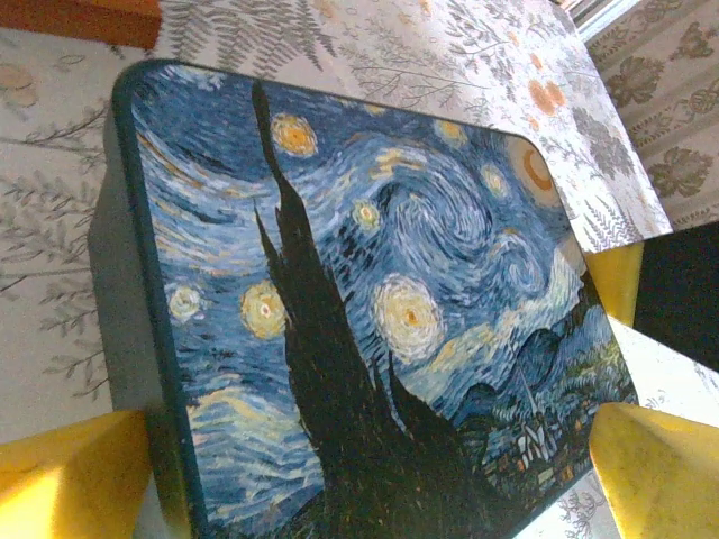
Q1. Tell me how far the end effector's fingertips are from the starry-night tin @ (x=337, y=281). Report lengths in centimeters.
A1. 3.4

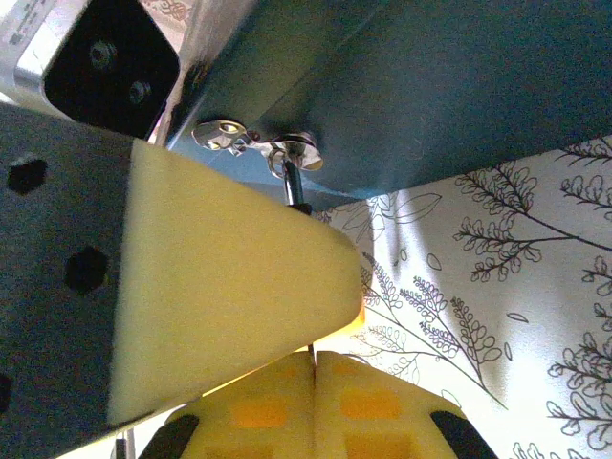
Q2. Tell me how far the end effector's fingertips are from the silvery hasp @ (x=272, y=149). Report lengths in centimeters.
A2. 6.0

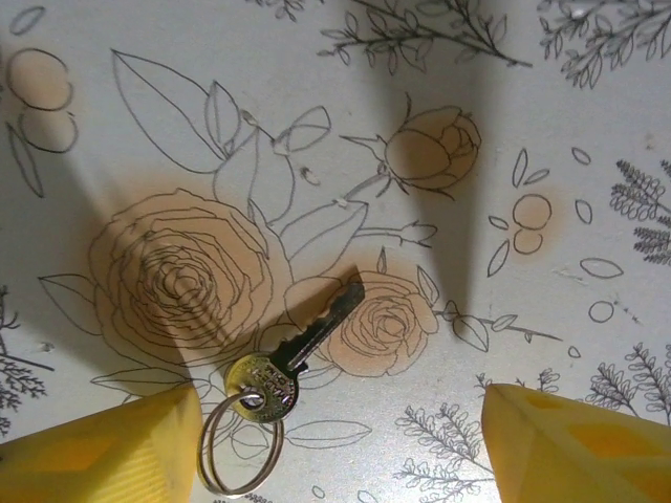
Q3. Tell me how far the end effector's fingertips are from the cloth @ (x=503, y=126). Report lengths in centimeters.
A3. 6.9

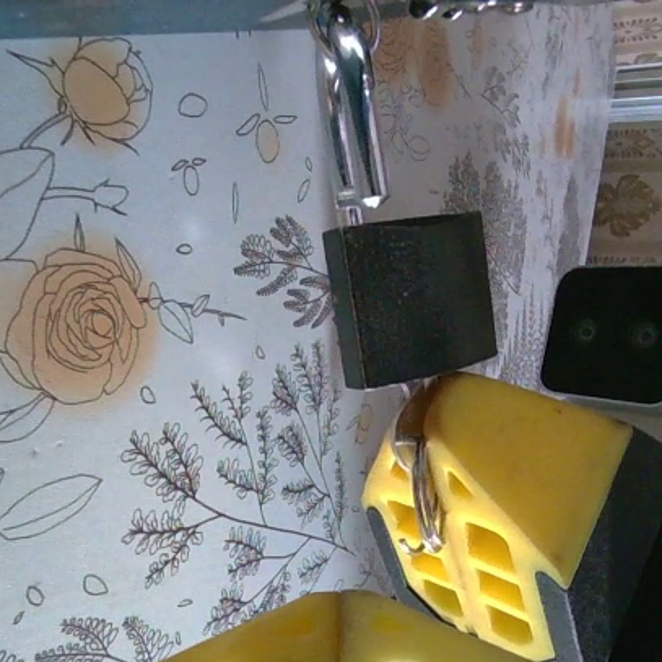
Q4. Tell me how far the end effector's fingertips are from the padlock @ (x=410, y=296). Report lengths in centimeters.
A4. 5.4

